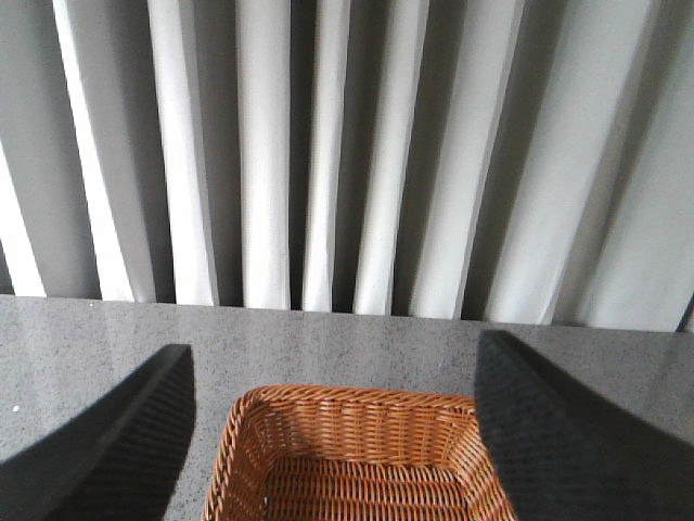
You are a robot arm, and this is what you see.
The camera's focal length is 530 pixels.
the surface at 385,100–the surface at 673,398 distance ... 0.475 m
the surface at 146,345–the surface at 205,216 distance ... 0.167 m
the surface at 88,468–the surface at 550,329 distance ... 0.727 m
measured depth of the surface at 673,398 ... 0.617 m
proximity winner the surface at 88,468 vs the surface at 543,239 ... the surface at 88,468
